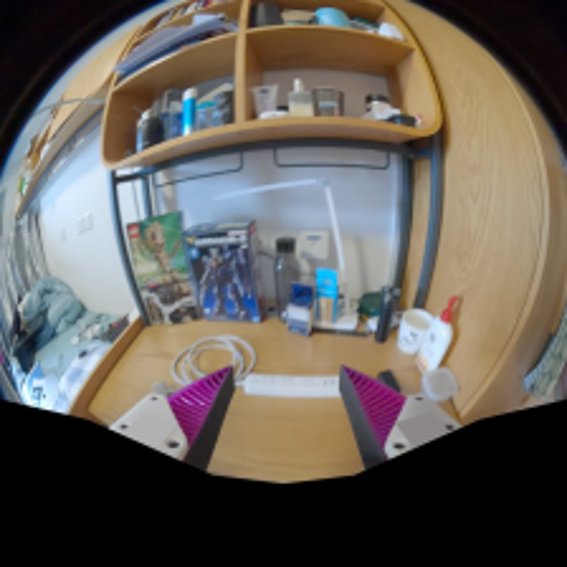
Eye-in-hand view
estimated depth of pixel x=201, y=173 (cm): 63.9
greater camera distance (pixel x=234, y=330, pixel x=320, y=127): pixel x=234, y=330
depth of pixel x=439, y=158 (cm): 35.3
